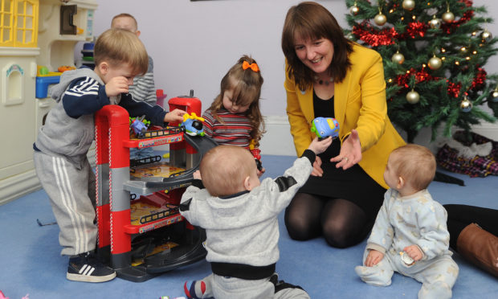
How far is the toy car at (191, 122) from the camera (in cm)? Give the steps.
Edges: (180, 125), (203, 125)
True size: about 8.0 cm
Apparent size = 203 - 180 = 23 px
Focal length: about 500 px
Distance = focal length * true size / apparent size = 500 * 8.0 / 23 = 173.9 cm
